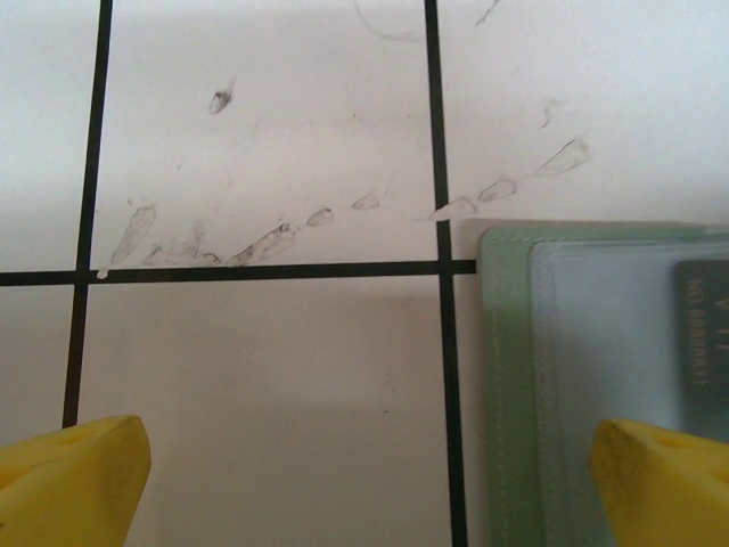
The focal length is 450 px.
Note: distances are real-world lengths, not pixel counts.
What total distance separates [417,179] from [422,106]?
0.072 feet

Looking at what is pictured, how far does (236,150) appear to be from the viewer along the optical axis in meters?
0.128

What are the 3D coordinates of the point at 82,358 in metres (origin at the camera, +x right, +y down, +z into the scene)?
(-0.075, 0.022, 0.120)

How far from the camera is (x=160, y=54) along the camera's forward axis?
0.135 m

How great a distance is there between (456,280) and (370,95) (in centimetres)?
5.9

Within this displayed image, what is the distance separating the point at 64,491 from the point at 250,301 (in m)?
0.060

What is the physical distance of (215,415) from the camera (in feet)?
0.380

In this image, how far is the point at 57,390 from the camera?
11.8 centimetres

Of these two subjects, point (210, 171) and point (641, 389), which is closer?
point (641, 389)

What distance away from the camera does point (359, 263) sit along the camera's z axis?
12.1 centimetres

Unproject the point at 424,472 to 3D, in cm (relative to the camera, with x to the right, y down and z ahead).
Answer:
(1.5, 4.9, 11.1)

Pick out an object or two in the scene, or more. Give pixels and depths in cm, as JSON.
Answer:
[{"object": "white table", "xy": [263, 377], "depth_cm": 11.7}]

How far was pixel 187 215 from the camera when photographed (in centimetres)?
12.5

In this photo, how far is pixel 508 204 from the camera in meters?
0.122

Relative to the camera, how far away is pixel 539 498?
0.108m

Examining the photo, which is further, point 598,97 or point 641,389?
point 598,97

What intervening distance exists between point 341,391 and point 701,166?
0.115 metres
